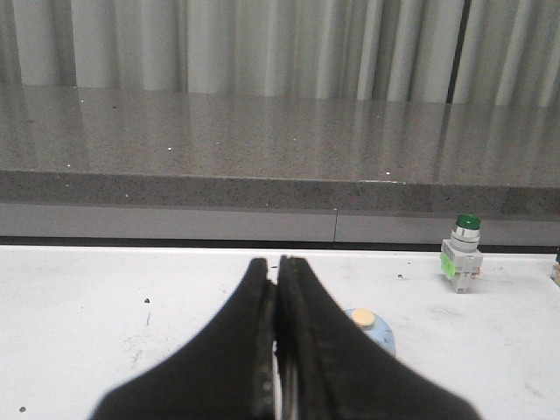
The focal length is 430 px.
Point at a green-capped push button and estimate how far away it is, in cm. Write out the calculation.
Pixel: (469, 222)
Edge pixels: (456, 222), (479, 222)
Apparent size = 479 - 456 = 23 px
Actual size ≈ 2.3 cm
Distance from the camera = focal length × actual size / apparent size = 430 × 2.3 / 23 = 43.0 cm
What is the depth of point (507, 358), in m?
0.38
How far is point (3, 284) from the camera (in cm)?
44.6
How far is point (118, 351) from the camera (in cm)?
36.5
